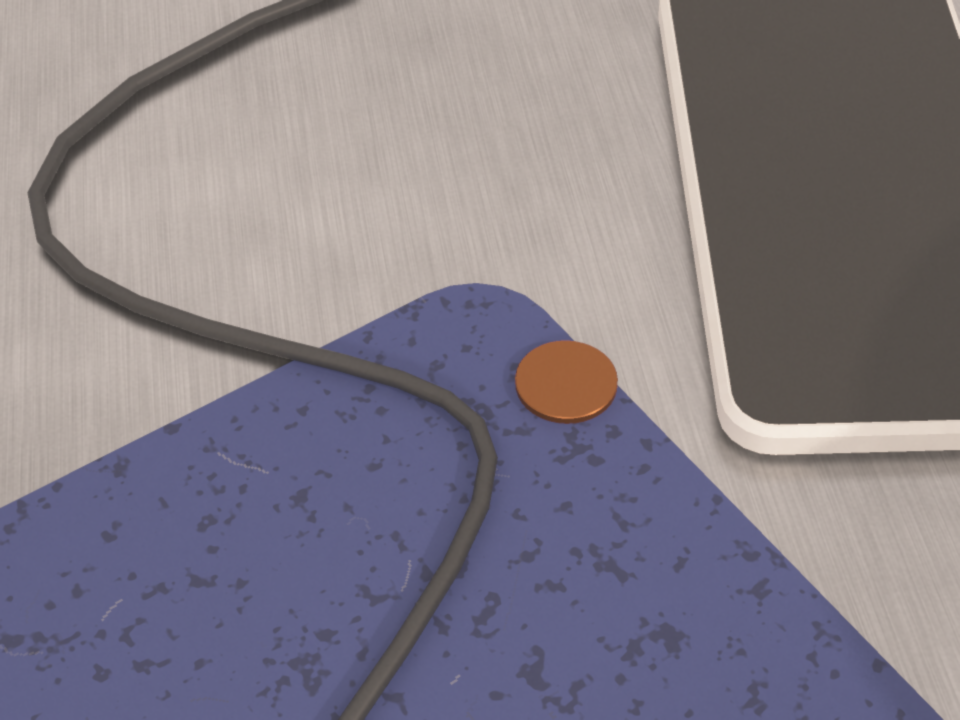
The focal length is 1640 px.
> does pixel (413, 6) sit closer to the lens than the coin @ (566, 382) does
no
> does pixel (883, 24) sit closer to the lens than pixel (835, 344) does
no
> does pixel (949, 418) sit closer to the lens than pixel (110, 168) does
yes
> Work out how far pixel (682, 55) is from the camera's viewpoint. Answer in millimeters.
376
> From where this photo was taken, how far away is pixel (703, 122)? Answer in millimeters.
360
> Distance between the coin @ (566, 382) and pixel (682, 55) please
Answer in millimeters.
97
